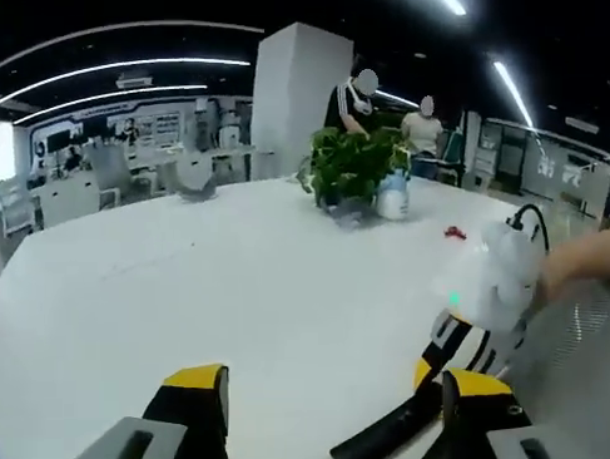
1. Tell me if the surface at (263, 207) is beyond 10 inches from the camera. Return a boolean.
true
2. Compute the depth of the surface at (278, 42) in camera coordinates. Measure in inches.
97 inches
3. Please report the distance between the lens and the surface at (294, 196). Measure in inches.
40 inches
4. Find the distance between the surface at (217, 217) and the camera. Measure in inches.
31 inches
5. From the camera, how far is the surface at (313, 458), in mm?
181 millimetres
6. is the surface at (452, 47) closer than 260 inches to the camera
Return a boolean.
true
